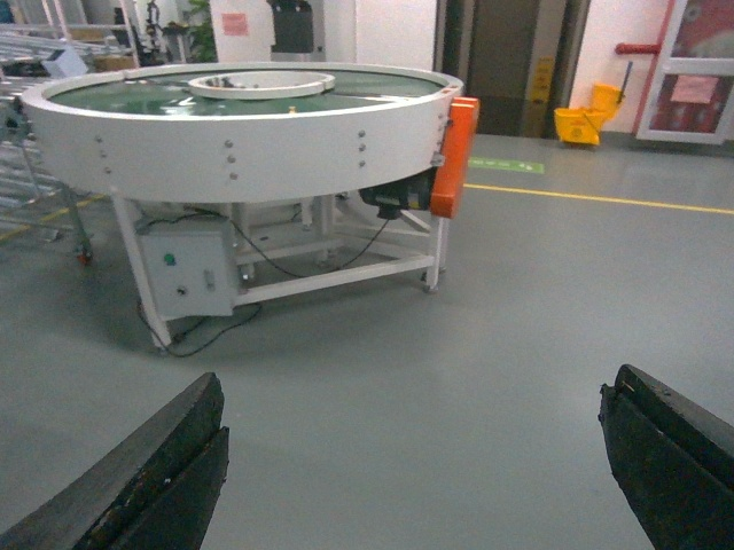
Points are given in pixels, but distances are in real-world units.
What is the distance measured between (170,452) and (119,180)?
57.32 inches

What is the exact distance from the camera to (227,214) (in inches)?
64.14

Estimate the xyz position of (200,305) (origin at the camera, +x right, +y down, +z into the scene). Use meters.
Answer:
(-0.597, 0.069, 1.575)

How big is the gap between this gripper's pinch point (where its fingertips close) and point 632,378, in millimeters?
50

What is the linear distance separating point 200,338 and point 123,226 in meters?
0.530

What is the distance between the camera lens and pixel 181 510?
80 mm

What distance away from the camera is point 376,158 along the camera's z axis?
1.414 metres

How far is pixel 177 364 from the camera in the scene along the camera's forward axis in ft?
5.314

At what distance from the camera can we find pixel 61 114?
1.285m

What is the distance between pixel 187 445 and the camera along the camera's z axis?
80mm

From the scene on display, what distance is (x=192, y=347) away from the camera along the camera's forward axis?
170.6 centimetres

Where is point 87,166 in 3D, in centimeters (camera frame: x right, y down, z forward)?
(-83.0, -34.2, 133.2)

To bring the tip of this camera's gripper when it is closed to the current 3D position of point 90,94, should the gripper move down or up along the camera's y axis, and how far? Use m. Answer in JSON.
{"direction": "up", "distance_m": 0.775}

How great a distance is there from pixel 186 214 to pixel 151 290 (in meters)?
0.274

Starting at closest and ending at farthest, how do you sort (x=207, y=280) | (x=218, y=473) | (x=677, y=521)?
(x=677, y=521), (x=218, y=473), (x=207, y=280)

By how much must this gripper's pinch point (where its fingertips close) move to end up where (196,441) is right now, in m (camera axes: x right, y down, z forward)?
(-0.041, 0.006, -0.017)

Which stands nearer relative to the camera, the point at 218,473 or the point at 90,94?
the point at 218,473

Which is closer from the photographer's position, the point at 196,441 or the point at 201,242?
the point at 196,441

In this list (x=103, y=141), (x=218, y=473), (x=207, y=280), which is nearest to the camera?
(x=218, y=473)

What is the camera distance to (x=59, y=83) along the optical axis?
179.2 centimetres

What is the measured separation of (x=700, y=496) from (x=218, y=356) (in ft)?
5.636

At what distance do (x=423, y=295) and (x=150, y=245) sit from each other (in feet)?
3.584

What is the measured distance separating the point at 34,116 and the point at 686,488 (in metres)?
1.758

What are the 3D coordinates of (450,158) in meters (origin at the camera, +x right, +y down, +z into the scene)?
(0.259, -0.445, 1.626)

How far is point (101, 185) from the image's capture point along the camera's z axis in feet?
4.407

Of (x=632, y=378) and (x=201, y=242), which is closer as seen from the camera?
(x=632, y=378)

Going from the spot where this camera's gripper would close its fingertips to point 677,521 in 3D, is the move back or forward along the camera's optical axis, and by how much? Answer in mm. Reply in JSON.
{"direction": "back", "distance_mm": 20}
